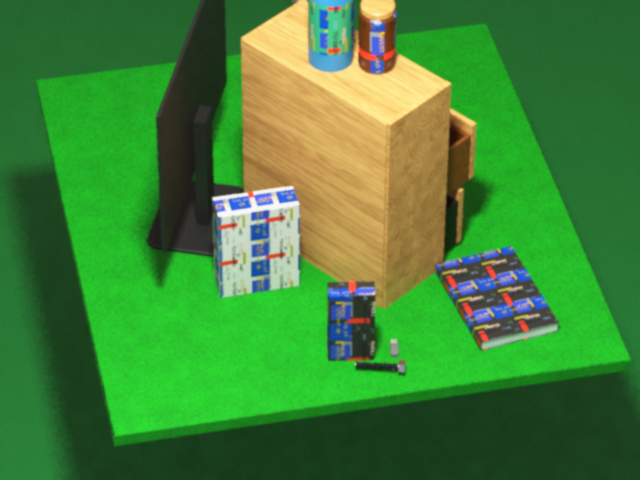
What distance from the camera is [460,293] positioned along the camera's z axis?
17.925ft

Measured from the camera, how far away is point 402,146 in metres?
5.222

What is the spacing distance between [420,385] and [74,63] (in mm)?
2097

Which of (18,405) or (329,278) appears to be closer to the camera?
(329,278)

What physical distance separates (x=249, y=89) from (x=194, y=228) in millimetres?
367

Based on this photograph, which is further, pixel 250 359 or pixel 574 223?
pixel 574 223

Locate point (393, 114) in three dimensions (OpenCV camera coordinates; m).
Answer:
(0.139, -0.237, 5.177)

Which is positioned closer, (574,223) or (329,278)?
(329,278)

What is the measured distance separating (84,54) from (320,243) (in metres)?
1.787

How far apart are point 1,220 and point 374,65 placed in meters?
1.647

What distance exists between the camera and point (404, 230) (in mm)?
5376

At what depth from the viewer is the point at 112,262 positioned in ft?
18.254

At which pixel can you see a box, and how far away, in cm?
[350,320], 528.0 cm

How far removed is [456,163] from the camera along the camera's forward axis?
5.443 meters

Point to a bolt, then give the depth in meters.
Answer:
(387, 366), 5.317 meters

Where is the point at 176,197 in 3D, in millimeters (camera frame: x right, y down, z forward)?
(-282, -84, 5399)

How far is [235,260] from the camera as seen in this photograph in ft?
17.810

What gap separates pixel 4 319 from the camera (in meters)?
6.355

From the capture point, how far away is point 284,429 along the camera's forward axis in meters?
6.090
